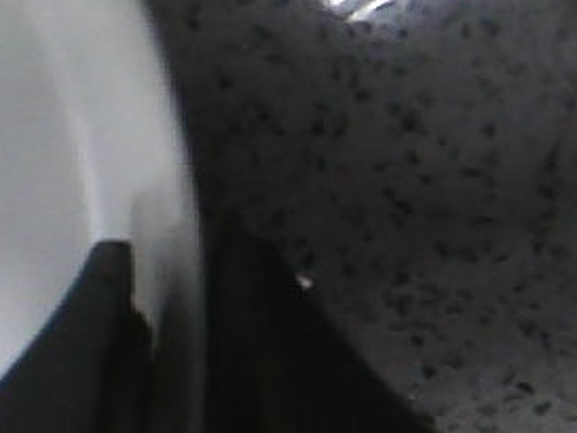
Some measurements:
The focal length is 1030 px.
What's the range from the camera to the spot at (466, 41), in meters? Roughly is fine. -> Close to 0.12 m.
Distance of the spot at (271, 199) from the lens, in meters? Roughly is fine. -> 0.13 m from the camera.
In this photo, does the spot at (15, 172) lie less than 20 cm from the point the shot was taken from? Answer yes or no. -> Yes.
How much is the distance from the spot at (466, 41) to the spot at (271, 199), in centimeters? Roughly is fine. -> It comes to 3 cm.
